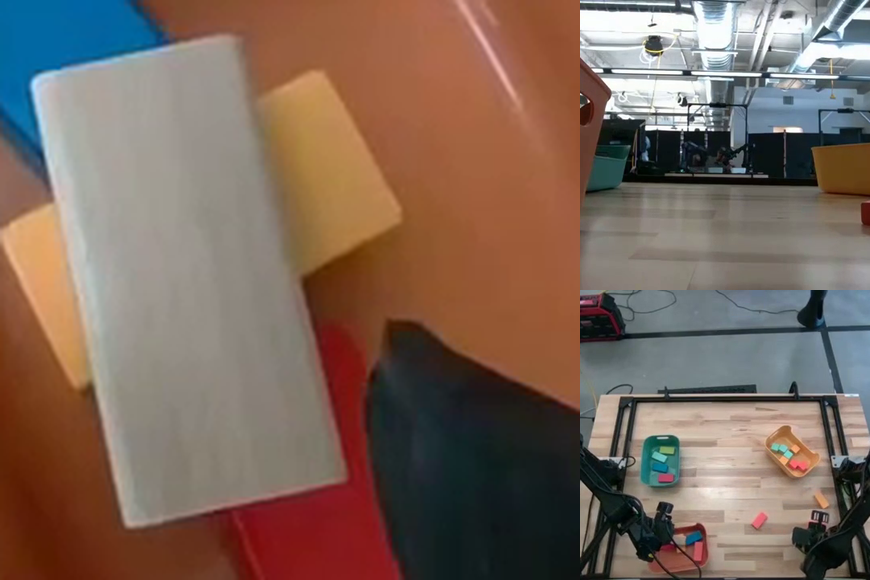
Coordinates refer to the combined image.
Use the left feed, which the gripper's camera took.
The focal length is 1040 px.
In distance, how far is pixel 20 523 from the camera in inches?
6.49

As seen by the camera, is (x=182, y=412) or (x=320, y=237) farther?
(x=320, y=237)

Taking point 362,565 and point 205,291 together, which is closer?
point 205,291

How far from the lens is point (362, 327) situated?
0.200 metres

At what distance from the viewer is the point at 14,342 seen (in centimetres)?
18.6

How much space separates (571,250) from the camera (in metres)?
0.209

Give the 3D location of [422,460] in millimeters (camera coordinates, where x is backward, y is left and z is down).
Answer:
(-96, -11, 15)

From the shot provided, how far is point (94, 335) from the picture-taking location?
132 mm

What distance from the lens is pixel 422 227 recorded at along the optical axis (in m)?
0.204

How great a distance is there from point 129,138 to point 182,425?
0.038m

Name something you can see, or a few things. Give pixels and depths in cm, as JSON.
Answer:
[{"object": "pale block", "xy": [179, 282], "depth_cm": 13.4}]

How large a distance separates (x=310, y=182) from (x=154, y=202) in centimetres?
4.0

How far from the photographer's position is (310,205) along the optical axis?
0.553 feet

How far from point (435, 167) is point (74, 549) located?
98mm

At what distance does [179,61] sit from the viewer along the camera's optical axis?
0.137 m

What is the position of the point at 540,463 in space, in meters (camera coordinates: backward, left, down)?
(-0.080, -0.017, 0.012)

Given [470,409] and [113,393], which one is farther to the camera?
[113,393]

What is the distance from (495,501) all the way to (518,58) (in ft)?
0.458
